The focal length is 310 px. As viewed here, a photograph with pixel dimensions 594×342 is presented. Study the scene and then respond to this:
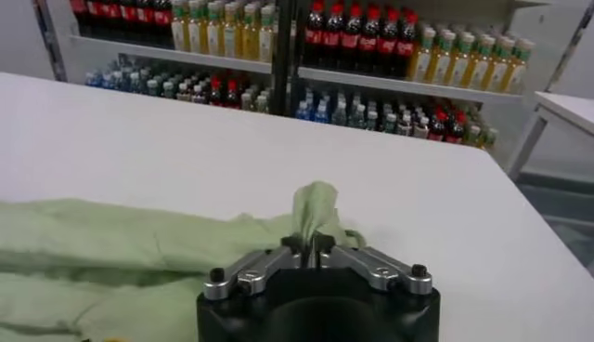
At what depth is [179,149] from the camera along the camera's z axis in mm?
471

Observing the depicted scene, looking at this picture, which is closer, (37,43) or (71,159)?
(71,159)

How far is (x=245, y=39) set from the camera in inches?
48.81

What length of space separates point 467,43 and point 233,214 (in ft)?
3.819

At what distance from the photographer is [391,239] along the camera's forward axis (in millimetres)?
356

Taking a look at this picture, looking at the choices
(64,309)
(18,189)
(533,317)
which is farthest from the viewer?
(18,189)

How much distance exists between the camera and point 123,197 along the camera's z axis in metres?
0.367

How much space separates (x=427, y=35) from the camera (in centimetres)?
114.2

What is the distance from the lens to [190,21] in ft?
4.019

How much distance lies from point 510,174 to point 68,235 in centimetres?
132.1

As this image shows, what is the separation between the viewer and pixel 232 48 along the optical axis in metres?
1.253

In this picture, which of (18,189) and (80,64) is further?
(80,64)

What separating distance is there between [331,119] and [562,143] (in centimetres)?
160.8

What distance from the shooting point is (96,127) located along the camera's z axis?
1.631 ft

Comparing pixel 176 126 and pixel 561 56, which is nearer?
pixel 176 126

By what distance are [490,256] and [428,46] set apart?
1030 millimetres

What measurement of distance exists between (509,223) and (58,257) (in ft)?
1.640

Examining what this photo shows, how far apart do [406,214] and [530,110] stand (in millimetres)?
1104

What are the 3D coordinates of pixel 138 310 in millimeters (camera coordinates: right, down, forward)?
(-125, 105, 235)

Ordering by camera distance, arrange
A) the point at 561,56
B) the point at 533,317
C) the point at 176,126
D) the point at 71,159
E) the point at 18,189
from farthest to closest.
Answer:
the point at 561,56, the point at 176,126, the point at 71,159, the point at 18,189, the point at 533,317

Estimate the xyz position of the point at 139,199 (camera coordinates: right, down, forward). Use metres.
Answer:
(-0.193, 0.029, 0.368)

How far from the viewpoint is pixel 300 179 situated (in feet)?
1.434

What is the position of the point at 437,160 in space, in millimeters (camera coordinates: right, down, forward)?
(235, -25, 528)
